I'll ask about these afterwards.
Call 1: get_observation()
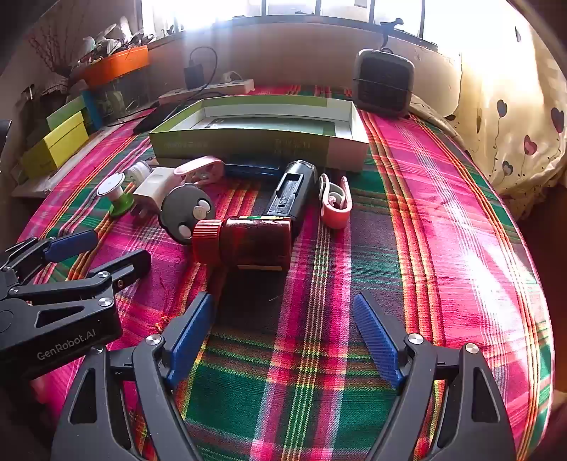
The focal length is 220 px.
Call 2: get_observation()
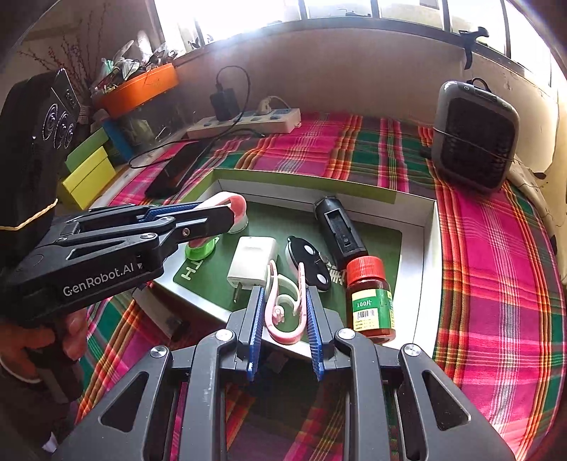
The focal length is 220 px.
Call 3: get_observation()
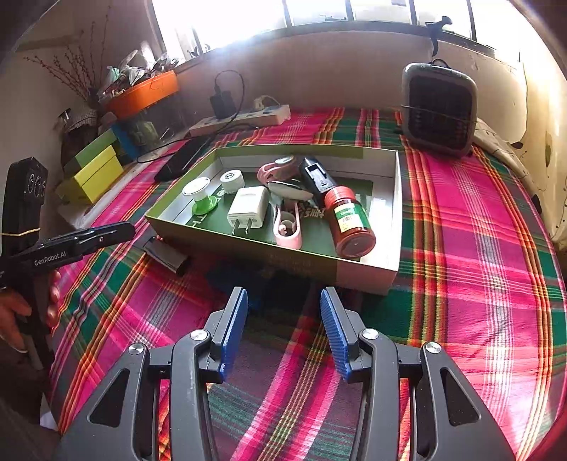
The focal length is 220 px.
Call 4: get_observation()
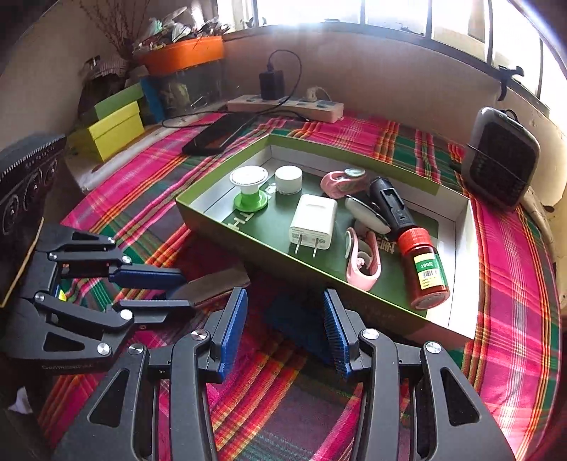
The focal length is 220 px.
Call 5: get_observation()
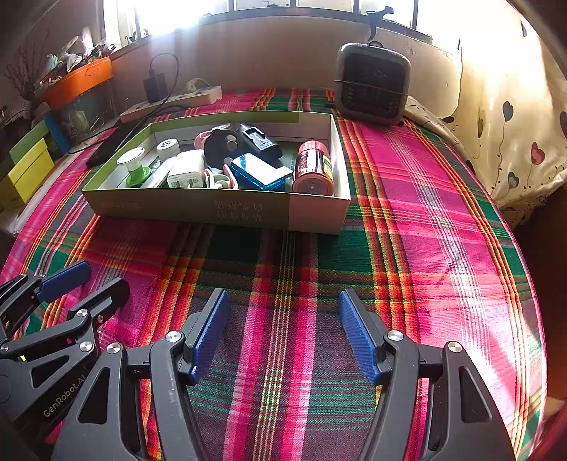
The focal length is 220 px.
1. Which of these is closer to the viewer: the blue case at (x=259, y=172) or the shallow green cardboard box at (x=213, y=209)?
The shallow green cardboard box
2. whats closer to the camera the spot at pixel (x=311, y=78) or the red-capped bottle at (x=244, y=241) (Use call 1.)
The red-capped bottle at (x=244, y=241)
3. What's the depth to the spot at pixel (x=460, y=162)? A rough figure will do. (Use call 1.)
251 millimetres
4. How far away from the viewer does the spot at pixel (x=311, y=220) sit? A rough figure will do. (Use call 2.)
209 millimetres
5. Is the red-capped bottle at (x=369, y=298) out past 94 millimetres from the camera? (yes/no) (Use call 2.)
Yes
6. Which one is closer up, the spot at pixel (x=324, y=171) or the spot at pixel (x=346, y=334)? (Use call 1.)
The spot at pixel (x=346, y=334)
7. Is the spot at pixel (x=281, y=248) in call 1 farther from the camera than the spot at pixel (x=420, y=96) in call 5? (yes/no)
No
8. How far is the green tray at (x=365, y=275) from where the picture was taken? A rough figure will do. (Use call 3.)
128 millimetres
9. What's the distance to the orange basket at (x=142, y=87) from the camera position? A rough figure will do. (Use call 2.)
355 millimetres
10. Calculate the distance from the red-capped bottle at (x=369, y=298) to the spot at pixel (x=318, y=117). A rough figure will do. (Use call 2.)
393 millimetres
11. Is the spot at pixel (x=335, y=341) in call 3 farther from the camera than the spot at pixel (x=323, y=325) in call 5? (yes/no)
No
